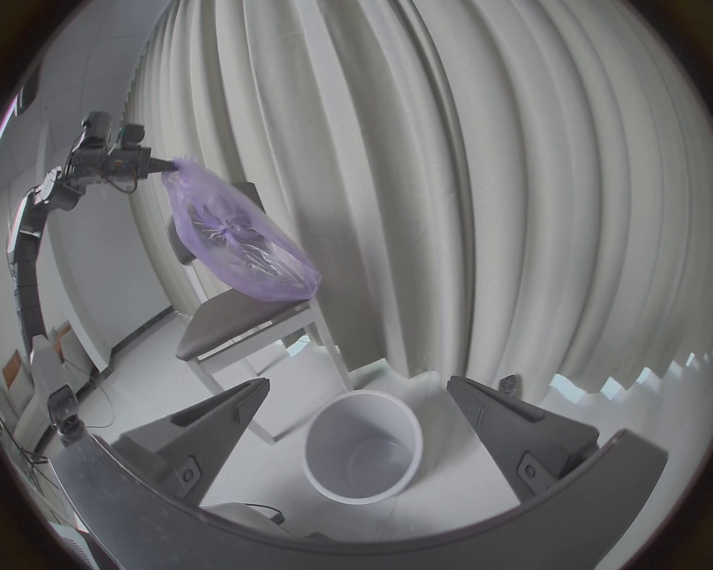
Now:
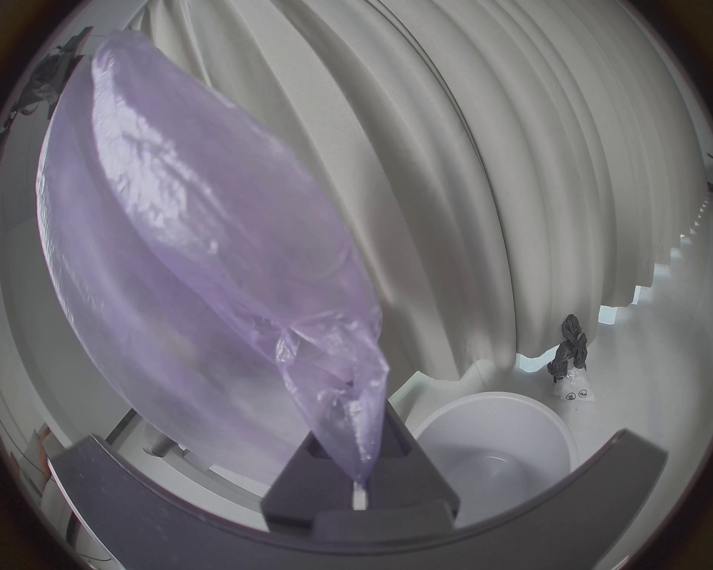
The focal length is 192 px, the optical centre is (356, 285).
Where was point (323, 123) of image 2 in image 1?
[345, 145]
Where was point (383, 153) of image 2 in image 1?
[383, 190]
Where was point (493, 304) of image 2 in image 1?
[444, 335]
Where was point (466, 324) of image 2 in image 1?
[426, 339]
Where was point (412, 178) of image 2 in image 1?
[406, 213]
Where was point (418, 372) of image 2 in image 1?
[383, 359]
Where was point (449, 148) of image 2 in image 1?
[436, 202]
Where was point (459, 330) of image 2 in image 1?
[417, 342]
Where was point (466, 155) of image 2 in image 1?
[447, 214]
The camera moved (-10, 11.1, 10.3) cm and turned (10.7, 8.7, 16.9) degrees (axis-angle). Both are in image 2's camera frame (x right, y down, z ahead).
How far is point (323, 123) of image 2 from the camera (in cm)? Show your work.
In image 1: (345, 145)
Lens distortion: too large to triangulate
Depth by eye ≈ 31.3 cm
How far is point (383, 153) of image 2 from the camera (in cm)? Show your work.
In image 1: (383, 190)
Lens distortion: too large to triangulate
Depth by eye ≈ 30.0 cm
